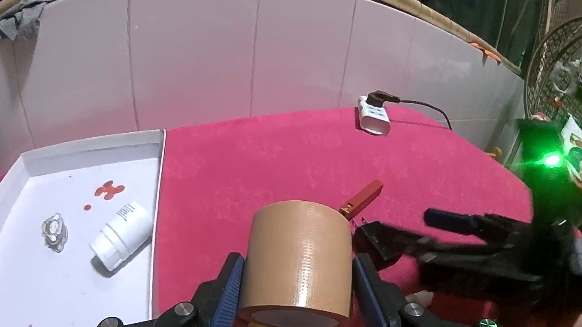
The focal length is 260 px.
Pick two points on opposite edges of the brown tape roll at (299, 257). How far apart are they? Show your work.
Physical size ~ 4.5 cm
Opposite edges: (246, 258), (351, 272)
Size in the image = sqrt((351 - 246)**2 + (272 - 258)**2) = 106 px
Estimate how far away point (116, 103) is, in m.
0.31
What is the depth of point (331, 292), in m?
0.10
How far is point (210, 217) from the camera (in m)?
0.26
